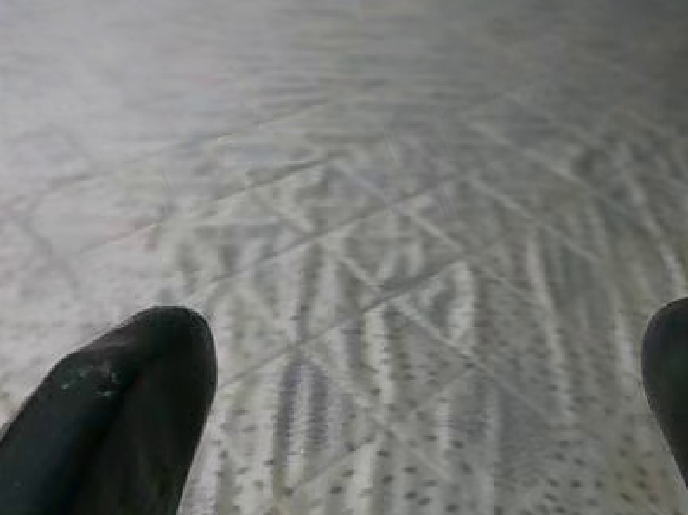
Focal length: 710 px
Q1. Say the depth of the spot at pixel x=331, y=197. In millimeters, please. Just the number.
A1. 684

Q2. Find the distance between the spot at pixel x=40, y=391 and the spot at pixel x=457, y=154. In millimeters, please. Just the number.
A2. 708

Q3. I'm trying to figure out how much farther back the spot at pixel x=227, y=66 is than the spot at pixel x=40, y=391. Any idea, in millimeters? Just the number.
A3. 787

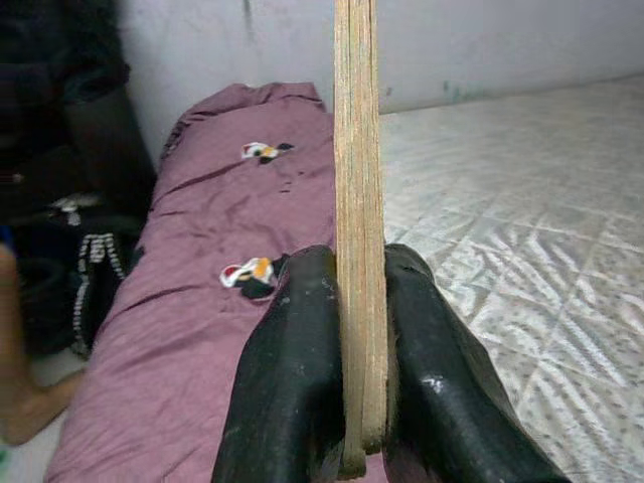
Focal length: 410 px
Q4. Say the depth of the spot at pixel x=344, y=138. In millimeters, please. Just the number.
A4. 88

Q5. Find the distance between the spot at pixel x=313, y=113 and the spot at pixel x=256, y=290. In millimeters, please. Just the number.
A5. 670

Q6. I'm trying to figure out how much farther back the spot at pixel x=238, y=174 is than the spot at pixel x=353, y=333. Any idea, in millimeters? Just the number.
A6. 879

